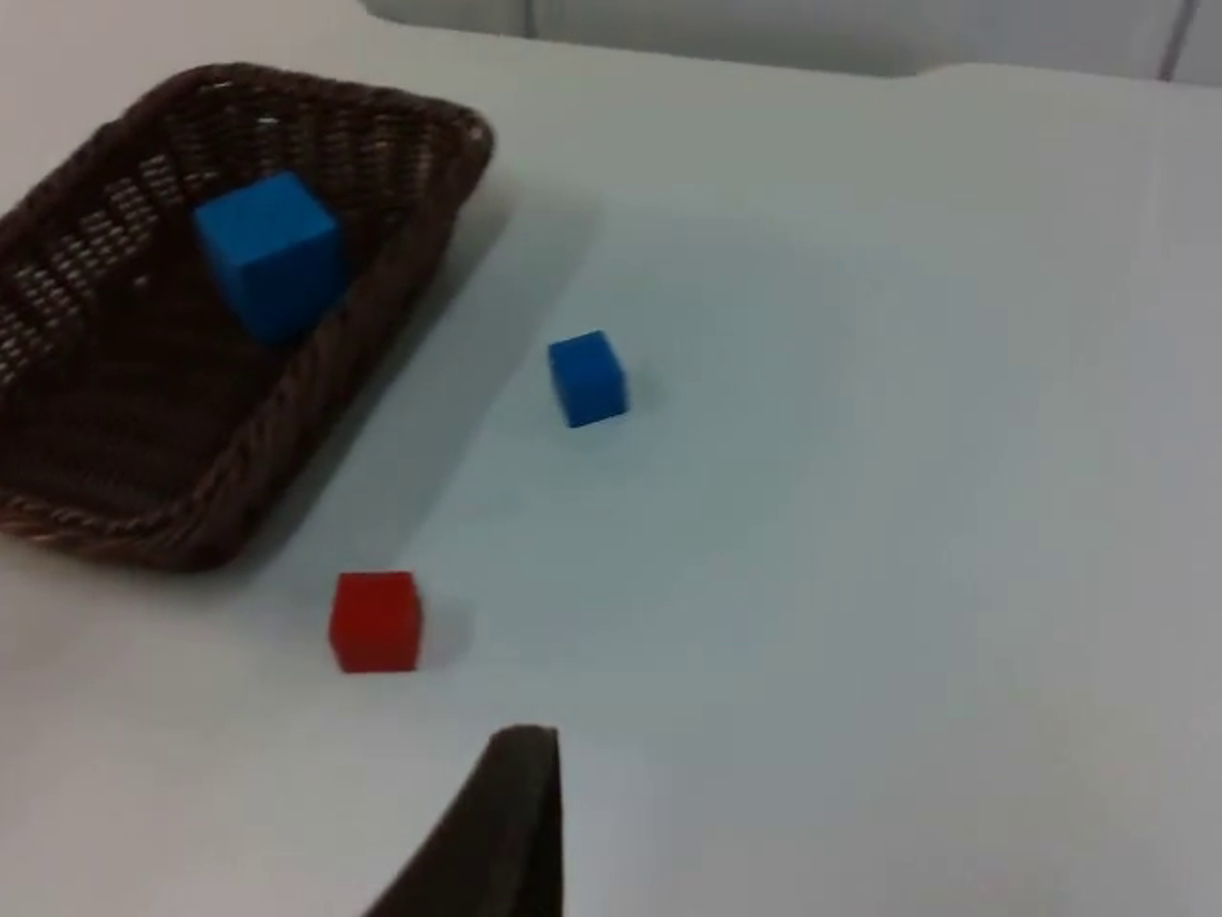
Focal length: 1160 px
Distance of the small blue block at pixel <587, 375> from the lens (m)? 0.522 meters
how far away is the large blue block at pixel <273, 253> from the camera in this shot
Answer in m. 0.530 meters
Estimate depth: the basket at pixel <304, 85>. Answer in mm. 617 millimeters
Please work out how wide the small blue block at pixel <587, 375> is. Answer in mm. 32 millimeters
